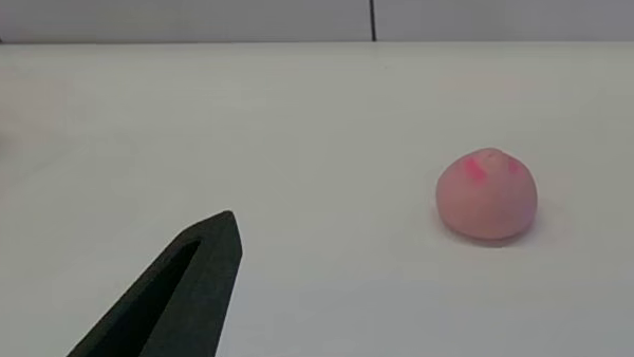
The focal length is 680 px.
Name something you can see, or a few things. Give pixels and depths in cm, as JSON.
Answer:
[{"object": "peach", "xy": [485, 195], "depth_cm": 39.1}]

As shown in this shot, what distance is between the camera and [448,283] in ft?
1.248

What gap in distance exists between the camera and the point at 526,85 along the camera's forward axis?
58.3 cm

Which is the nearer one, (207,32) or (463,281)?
(463,281)

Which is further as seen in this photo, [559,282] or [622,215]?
[622,215]

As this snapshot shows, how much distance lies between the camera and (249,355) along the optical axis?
1.164 ft

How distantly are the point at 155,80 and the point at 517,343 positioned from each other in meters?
0.439

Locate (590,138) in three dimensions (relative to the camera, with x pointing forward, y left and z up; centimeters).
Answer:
(49.8, -20.7, 3.1)

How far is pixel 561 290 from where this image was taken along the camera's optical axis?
0.363m

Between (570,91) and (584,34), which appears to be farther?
(584,34)

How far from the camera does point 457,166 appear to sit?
1.346ft

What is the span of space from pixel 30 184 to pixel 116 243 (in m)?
0.111

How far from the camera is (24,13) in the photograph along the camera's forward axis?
0.744 meters

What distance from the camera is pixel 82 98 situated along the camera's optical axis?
2.107ft

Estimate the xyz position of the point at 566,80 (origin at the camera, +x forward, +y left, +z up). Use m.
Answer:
(0.584, -0.220, 0.087)

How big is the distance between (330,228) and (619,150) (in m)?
0.223

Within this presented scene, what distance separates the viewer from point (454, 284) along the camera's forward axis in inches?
14.94

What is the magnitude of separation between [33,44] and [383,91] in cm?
37.6
